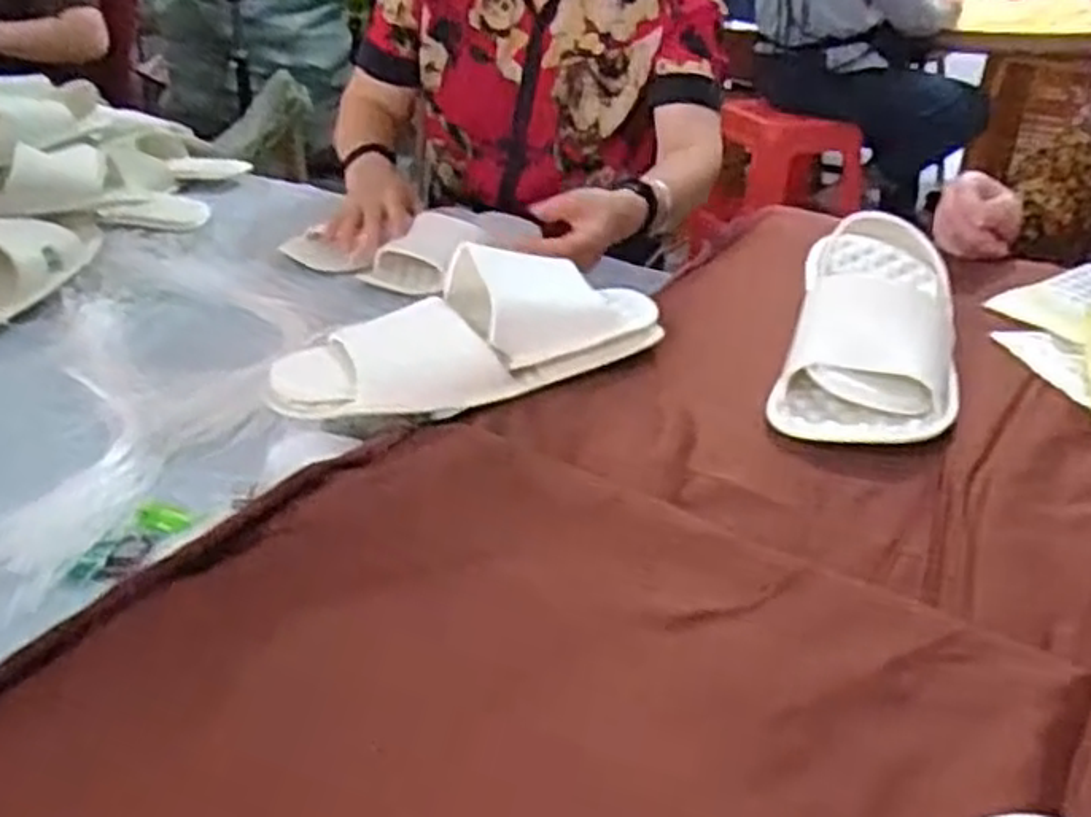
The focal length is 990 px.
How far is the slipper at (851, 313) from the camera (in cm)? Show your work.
Edges: (861, 212), (861, 444)
True size across the view ~ 16.6 cm
Size in pixels = 444 - 212 = 232 px
Distance = focal length * true size / size in pixels = 990 * 16.6 / 232 = 70.8 cm
